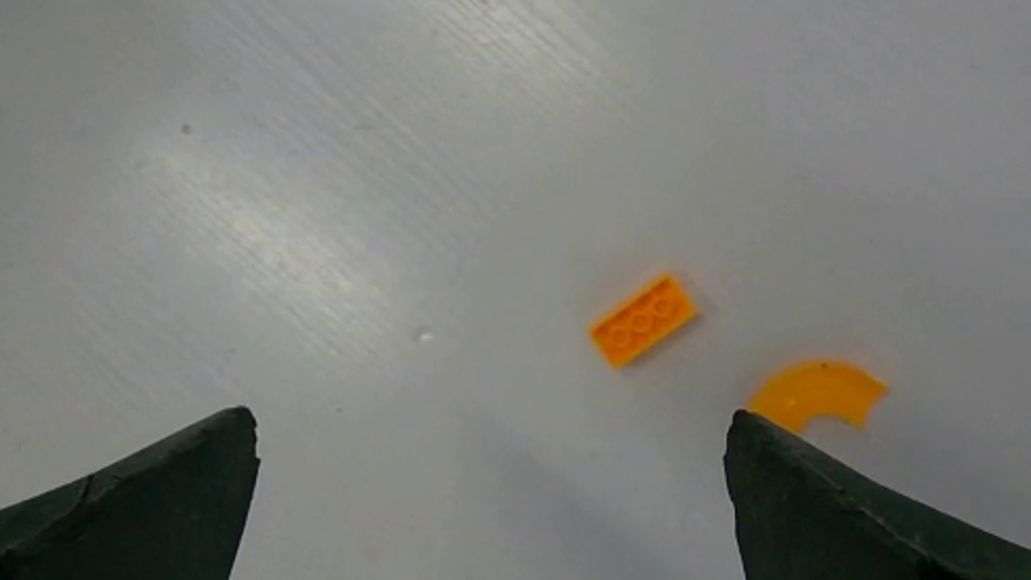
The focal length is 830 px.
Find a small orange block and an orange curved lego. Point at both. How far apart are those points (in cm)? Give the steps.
Small orange block: at (660, 309), depth ≈ 25.8 cm
Orange curved lego: at (809, 389), depth ≈ 25.7 cm
Gap across the image ≈ 5.3 cm
Depth gap = 25.8 - 25.7 = 0.1 cm
Distance = sqrt(gap across the image^2 + depth gap^2) = sqrt(5.3^2 + 0.1^2) = 5.3 cm
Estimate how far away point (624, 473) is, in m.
0.274
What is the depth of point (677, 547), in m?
0.275
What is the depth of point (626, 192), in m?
0.262
